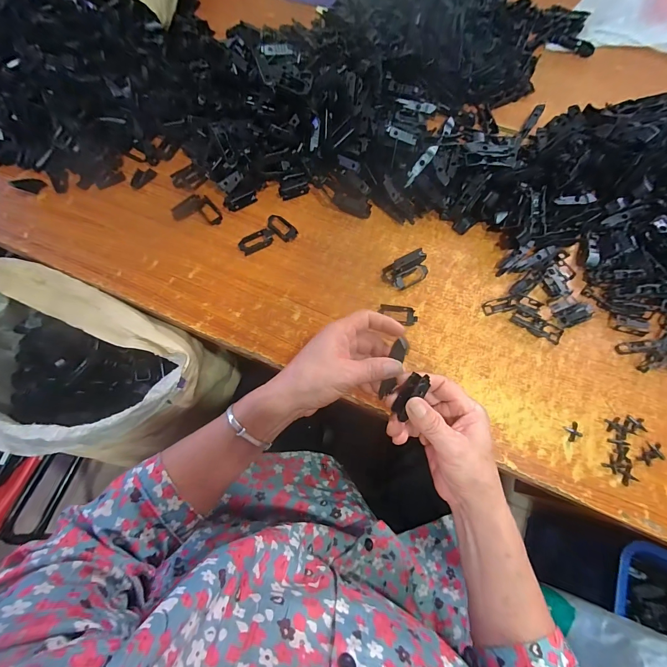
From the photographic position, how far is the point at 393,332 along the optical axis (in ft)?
1.129

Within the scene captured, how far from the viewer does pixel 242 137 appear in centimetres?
44.7

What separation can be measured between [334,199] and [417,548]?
0.480m

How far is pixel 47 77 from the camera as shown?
493mm

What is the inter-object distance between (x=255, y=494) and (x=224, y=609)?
206 millimetres

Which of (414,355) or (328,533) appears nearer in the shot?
(328,533)

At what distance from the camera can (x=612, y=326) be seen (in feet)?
1.344

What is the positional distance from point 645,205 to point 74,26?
0.865 metres

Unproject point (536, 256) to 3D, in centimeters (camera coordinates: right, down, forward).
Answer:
(27.2, -10.3, 43.4)

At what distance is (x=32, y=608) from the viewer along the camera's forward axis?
0.188m

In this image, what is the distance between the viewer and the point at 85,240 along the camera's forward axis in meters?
0.462

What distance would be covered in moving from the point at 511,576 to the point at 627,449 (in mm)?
215

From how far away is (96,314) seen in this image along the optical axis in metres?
0.424

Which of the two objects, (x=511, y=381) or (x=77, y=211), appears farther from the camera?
(x=77, y=211)

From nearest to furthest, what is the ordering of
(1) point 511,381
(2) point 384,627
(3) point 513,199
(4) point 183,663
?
(4) point 183,663 → (2) point 384,627 → (1) point 511,381 → (3) point 513,199

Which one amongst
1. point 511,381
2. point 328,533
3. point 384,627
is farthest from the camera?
point 511,381

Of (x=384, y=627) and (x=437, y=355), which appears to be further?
(x=437, y=355)

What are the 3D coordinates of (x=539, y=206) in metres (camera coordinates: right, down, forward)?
(0.284, -0.175, 0.447)

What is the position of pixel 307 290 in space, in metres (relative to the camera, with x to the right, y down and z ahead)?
(-0.035, -0.059, 0.441)

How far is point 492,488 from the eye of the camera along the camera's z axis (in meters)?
0.285

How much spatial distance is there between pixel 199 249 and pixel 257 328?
0.152 metres

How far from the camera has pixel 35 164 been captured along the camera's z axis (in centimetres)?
50.0

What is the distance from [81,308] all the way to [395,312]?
1.361 feet
